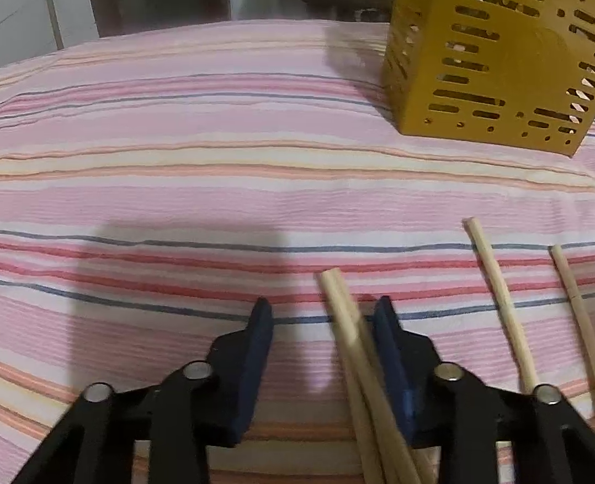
Does the camera see the spot at 339,203 at a greater distance than the spot at 423,338? (yes/no)
Answer: yes
In this picture, how far from the camera is the spot at 537,368?
Answer: approx. 10.8 centimetres
I'd like the distance from the camera to the spot at 322,188.
Answer: approx. 16.2 centimetres
Please report how much more distance separates the camera from the spot at 324,293 than from the spot at 314,462.
Answer: approx. 3.5 centimetres
